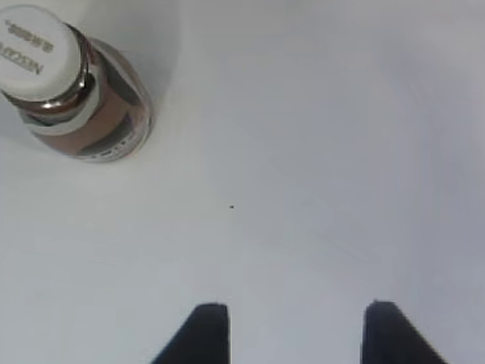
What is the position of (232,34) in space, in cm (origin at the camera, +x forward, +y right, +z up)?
(40.2, -0.6, 9.1)

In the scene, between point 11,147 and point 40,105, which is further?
point 11,147

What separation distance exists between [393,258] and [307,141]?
3.54 inches

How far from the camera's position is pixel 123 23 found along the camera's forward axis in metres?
0.400

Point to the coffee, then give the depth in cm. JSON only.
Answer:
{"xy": [68, 87], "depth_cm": 24.7}

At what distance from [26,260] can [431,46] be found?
0.919 ft

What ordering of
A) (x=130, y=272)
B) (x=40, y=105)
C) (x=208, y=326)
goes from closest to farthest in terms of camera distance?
1. (x=208, y=326)
2. (x=40, y=105)
3. (x=130, y=272)

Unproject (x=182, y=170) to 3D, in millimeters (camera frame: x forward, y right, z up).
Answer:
(397, -36, 7)

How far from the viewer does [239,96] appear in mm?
400

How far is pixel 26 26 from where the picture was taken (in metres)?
0.232

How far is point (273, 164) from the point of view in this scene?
15.70 inches

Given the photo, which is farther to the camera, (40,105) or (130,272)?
(130,272)

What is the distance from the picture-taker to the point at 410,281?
399 mm

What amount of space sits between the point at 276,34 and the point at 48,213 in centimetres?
17.4

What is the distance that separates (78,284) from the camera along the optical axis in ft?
1.284

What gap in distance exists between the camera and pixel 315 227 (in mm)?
398

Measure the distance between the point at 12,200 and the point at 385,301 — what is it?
23.2 centimetres

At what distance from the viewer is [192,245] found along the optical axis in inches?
15.55
